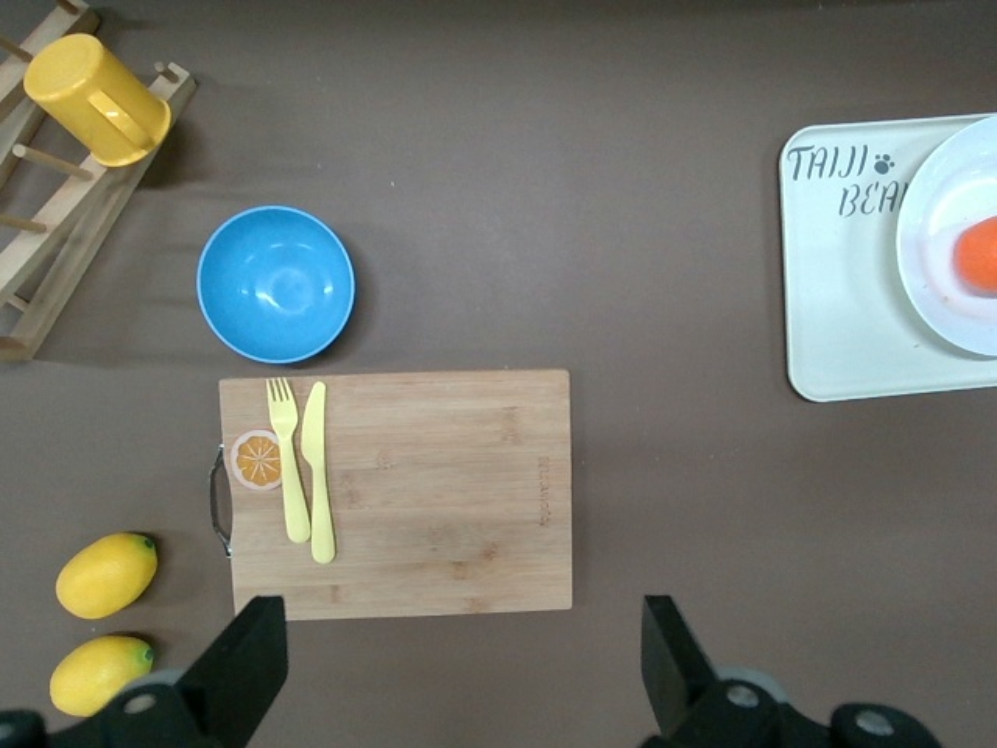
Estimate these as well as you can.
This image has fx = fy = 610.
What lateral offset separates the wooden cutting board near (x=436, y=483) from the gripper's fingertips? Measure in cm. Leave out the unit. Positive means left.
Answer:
5.4
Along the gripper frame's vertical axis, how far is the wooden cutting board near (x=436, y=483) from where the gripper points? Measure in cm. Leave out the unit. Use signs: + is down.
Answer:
7.2
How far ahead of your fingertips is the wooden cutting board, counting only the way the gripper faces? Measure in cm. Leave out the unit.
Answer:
40.7
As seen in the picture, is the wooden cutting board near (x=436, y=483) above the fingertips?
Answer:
yes
